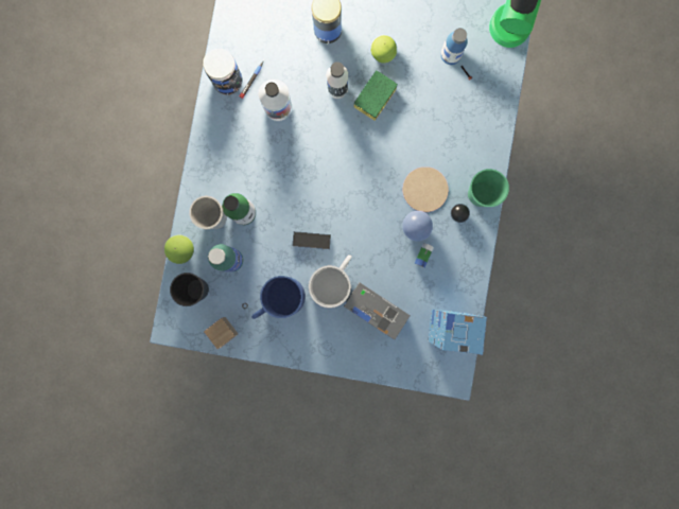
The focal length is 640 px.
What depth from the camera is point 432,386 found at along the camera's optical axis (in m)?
1.425

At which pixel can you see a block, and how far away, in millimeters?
(311, 240), 1426 millimeters

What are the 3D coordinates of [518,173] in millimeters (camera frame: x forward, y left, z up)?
(2063, -573, 260)

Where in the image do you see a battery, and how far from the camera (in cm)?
(423, 255), 141.5 cm

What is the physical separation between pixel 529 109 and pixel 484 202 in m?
0.777

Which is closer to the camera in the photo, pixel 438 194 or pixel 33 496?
pixel 438 194

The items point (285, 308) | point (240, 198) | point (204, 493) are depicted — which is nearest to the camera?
point (240, 198)

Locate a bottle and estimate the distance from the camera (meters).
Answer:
[239, 209], 1.304 meters

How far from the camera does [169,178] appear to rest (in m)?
2.068

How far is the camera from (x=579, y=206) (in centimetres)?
205.6

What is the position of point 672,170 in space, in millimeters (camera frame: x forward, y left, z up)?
(2061, -1065, 270)

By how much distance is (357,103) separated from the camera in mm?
1429

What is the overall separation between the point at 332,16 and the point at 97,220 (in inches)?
43.85

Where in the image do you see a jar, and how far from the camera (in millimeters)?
(223, 71), 1353 millimeters

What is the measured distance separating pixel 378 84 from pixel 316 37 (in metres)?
0.180

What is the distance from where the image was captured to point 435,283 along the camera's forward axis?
1438 mm

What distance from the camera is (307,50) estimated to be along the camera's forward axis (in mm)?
1468

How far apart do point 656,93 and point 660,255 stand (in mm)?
521

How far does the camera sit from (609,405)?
2.021m

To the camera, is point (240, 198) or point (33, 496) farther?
point (33, 496)

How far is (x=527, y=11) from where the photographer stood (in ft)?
4.335
